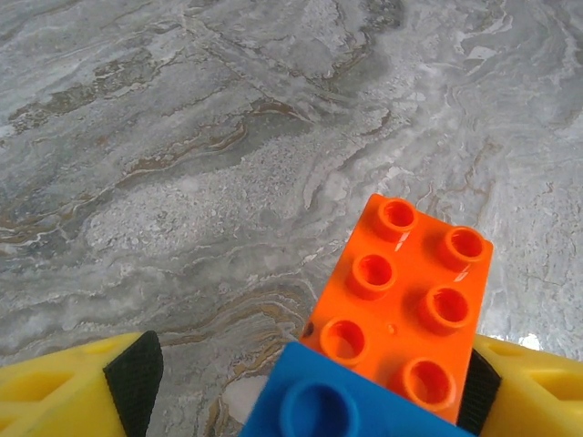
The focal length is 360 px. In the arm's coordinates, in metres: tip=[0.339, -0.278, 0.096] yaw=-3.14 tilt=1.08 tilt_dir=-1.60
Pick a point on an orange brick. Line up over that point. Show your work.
Orange brick: pixel (395, 314)
Spot straight below the gripper: (300, 353)
Offset right in the picture ≈ 0.018 m
Offset up in the picture ≈ 0.000 m
Picture right, in the arm's axes = (cos(yaw), sin(yaw)) = (cos(-3.14), sin(-3.14)) = (-1.000, -0.002)
Picture up, in the arm's axes = (-sin(yaw), cos(yaw)) = (0.002, -1.000)
Move = offset right * picture right + offset up * picture up = 0.018 * (-1.000, -0.002) + 0.000 * (0.002, -1.000) = (-0.018, 0.000) m
Goal = tip + move = (0.339, -0.278) + (-0.018, 0.000) = (0.321, -0.278) m
Length of the move = sqrt((-0.018)^2 + 0.000^2) = 0.018 m
Lined up already (within 0.02 m)? 0.018 < 0.02, so yes
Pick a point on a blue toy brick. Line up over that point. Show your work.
Blue toy brick: pixel (312, 398)
Spot straight below the gripper: (300, 353)
Offset right in the picture ≈ 0.000 m
Offset up in the picture ≈ -0.019 m
Picture right, in the arm's axes = (cos(yaw), sin(yaw)) = (cos(-3.14), sin(-3.14)) = (-1.000, -0.002)
Picture up, in the arm's axes = (-sin(yaw), cos(yaw)) = (0.002, -1.000)
Move = offset right * picture right + offset up * picture up = 0.000 * (-1.000, -0.002) + (-0.019) * (0.002, -1.000) = (0.000, 0.019) m
Goal = tip + move = (0.339, -0.278) + (0.000, 0.019) = (0.339, -0.259) m
Length of the move = sqrt(0.000^2 + 0.019^2) = 0.019 m
Lined up already (within 0.02 m)? 0.019 < 0.02, so yes
